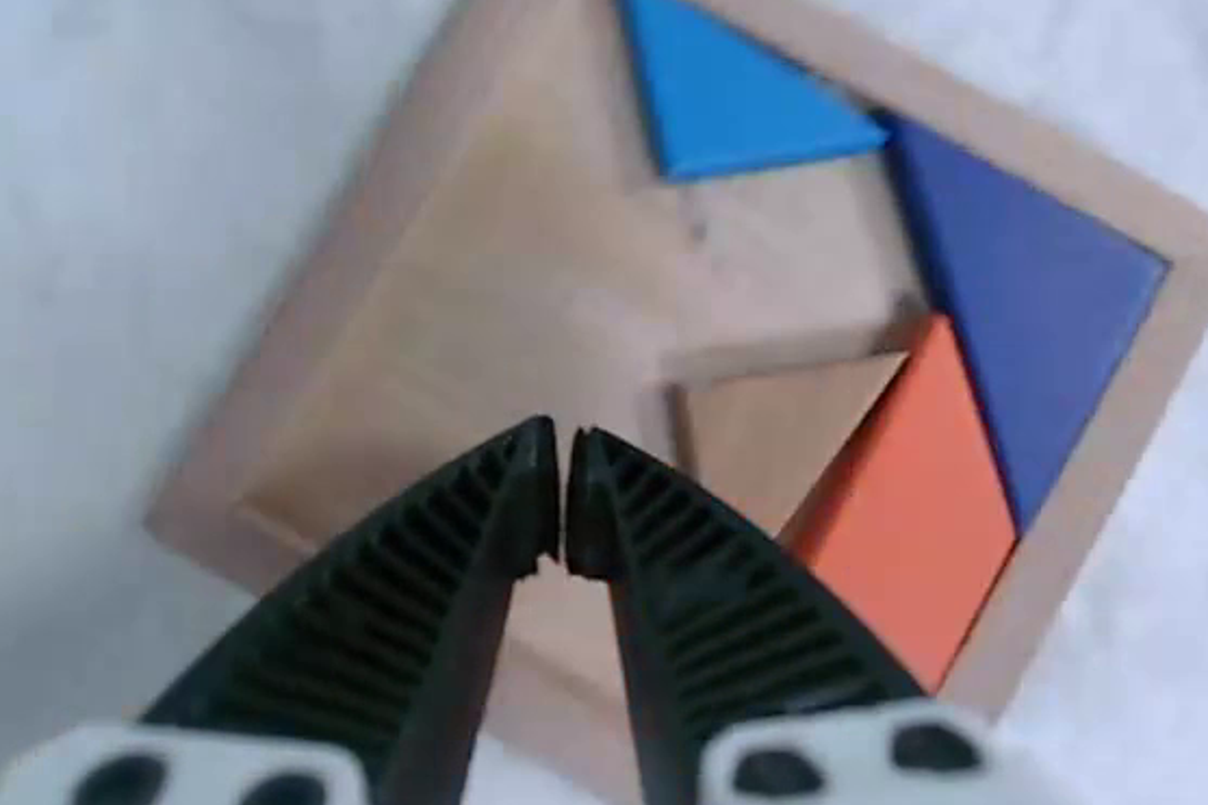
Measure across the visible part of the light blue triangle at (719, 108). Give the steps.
Real size ≈ 2.5 cm
Opposite edges: (677, 180), (758, 42)
Size in the image = √((758 − 677)² + (180 − 42)²) = 160 px
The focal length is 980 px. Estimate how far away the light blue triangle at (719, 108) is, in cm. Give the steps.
Distance from the camera = focal length × real size / size in the image = 980 × 2.5 / 160 = 15.3 cm
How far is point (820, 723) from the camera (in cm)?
7.8
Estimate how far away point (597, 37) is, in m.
0.162
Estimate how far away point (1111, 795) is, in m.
0.149
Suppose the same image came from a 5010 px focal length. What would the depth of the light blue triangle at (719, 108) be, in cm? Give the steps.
Distance from the camera = focal length × real size / size in the image = 5010 × 2.5 / 160 = 78.3 cm
